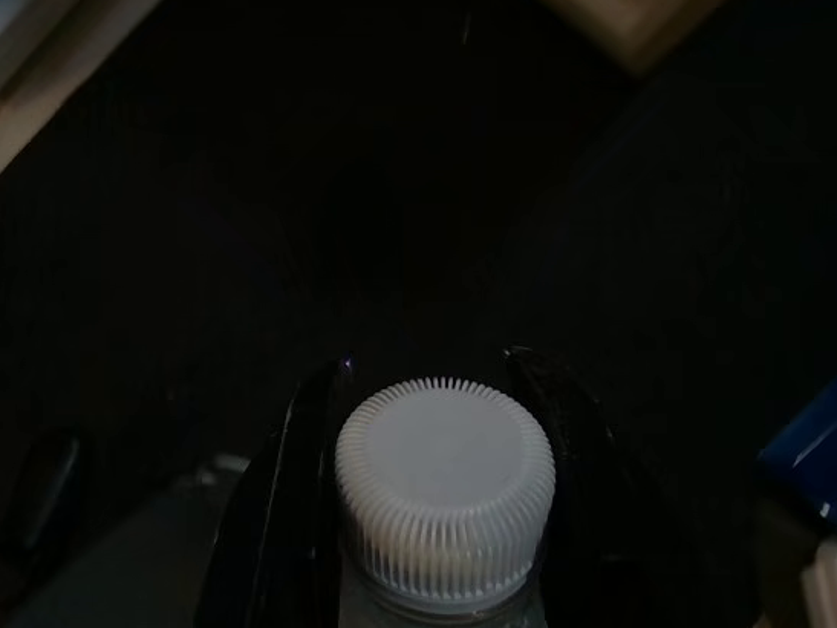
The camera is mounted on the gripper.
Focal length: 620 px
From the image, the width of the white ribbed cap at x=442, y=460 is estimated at 2.4 cm.
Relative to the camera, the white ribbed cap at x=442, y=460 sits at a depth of 7.3 cm.
